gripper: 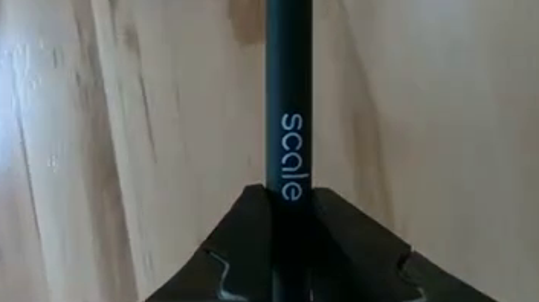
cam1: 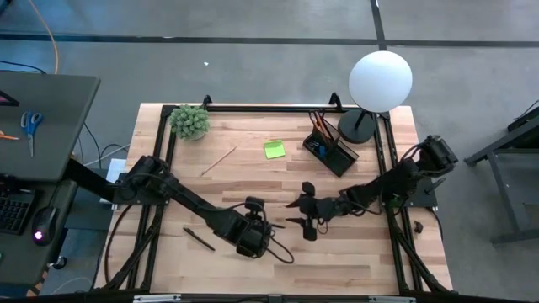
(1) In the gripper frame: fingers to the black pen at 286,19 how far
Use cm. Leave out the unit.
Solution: 4.3
